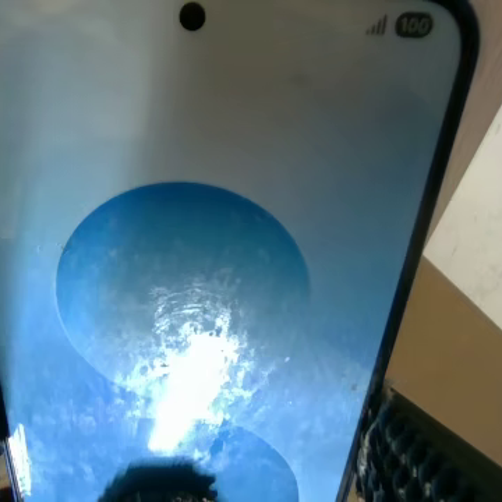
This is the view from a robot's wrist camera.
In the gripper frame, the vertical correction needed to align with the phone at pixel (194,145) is 5.6 cm up.
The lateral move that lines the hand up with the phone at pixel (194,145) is 0.2 cm to the right.
